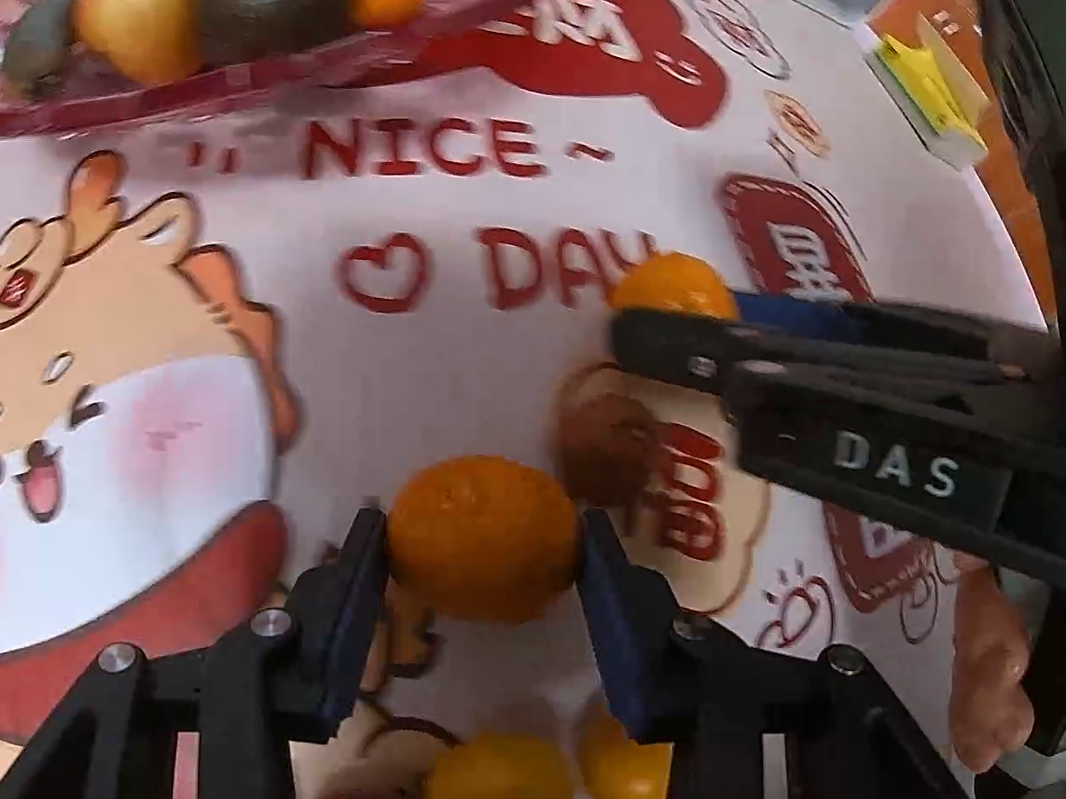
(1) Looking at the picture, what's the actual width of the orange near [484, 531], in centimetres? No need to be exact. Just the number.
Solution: 4
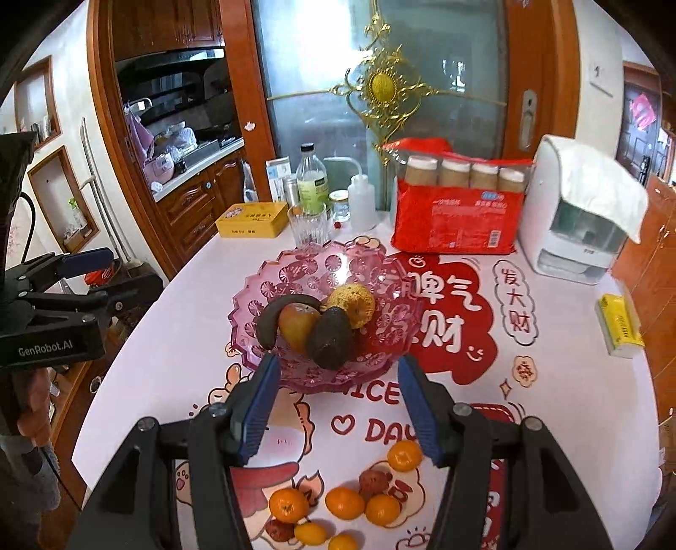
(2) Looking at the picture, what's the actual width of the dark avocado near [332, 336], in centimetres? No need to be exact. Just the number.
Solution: 6
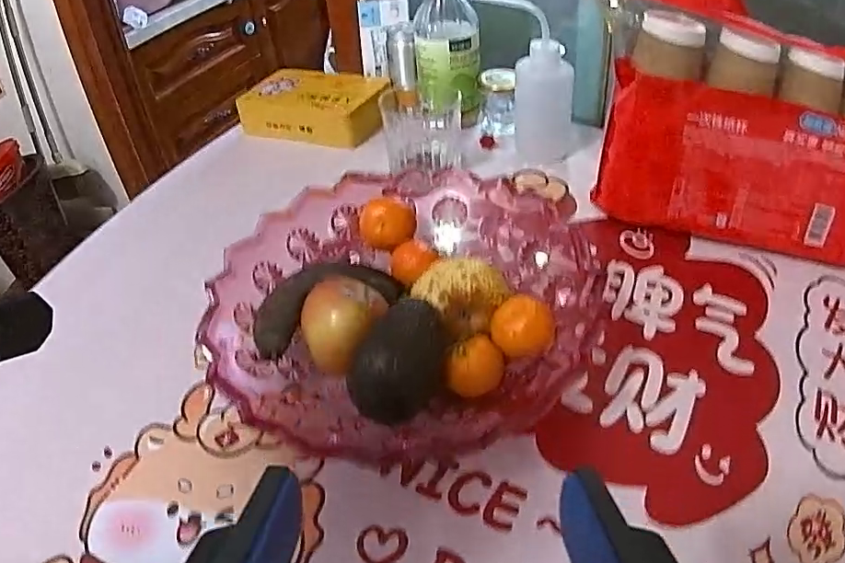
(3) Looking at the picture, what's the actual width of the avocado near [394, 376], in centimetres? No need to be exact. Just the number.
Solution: 7
